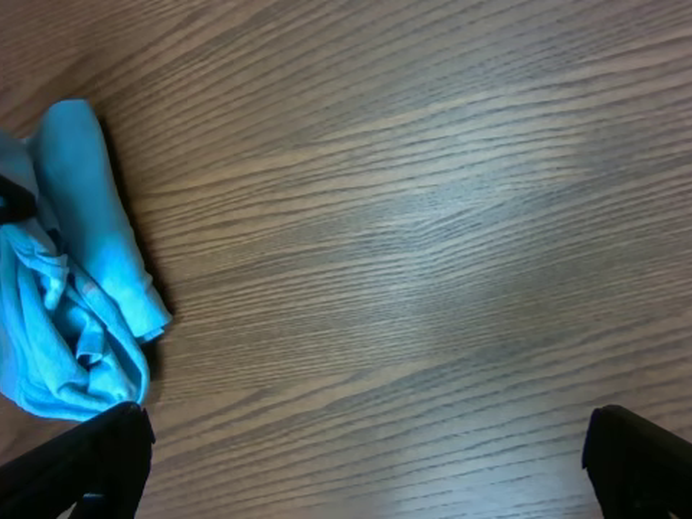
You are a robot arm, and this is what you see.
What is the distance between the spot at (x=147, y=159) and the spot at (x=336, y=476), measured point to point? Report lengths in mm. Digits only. 274
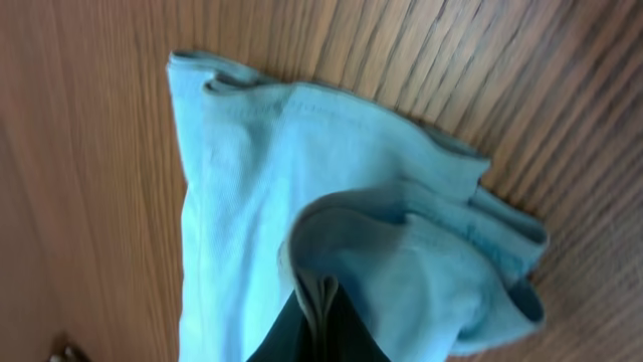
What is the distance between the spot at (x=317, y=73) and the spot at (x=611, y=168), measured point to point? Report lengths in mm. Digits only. 103
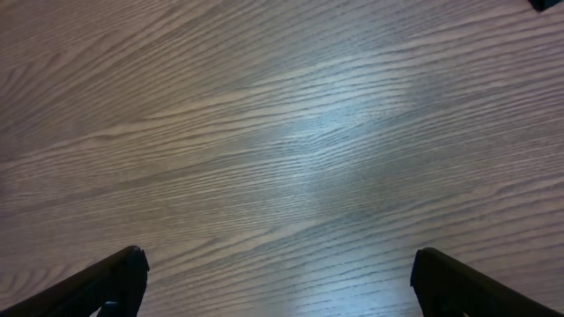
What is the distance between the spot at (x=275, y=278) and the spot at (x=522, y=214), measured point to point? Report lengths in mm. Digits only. 256
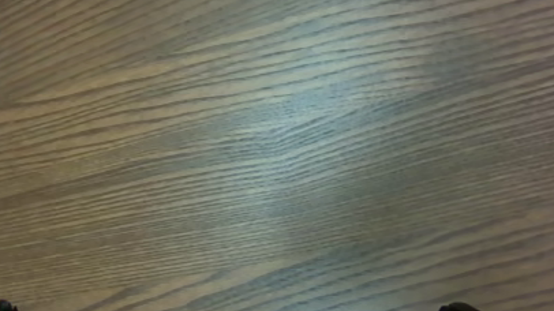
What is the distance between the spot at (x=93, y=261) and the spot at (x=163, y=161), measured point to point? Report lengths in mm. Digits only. 97
